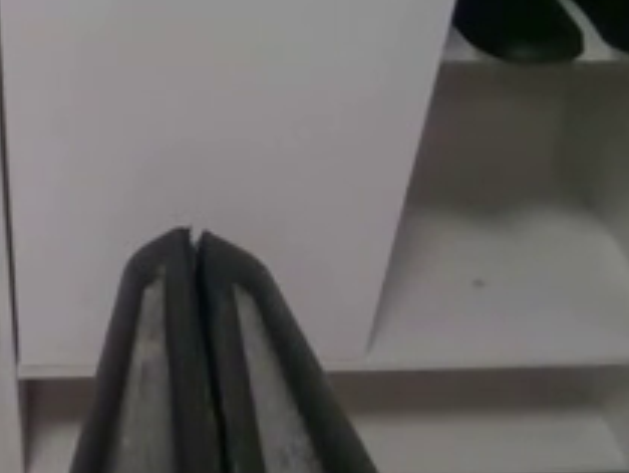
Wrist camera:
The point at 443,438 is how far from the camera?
Approximately 33.5 inches.

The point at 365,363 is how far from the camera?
Approximately 28.9 inches.

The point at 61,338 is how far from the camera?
Approximately 25.0 inches.

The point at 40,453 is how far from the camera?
Approximately 29.9 inches.

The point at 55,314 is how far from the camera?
Approximately 24.6 inches.

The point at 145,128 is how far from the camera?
Approximately 21.9 inches.

